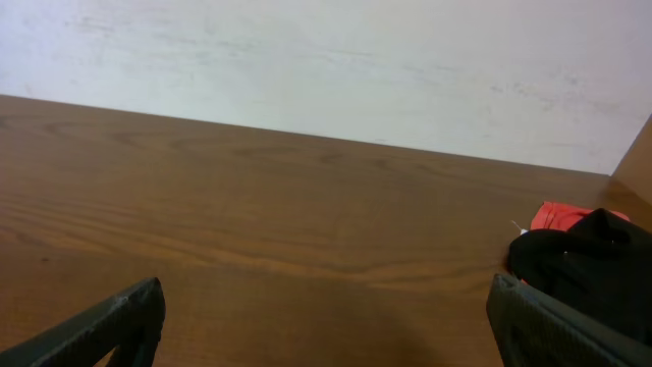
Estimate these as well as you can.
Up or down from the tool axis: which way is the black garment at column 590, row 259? Down.
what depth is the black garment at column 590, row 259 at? About 33.0 centimeters.
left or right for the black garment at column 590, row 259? Right.
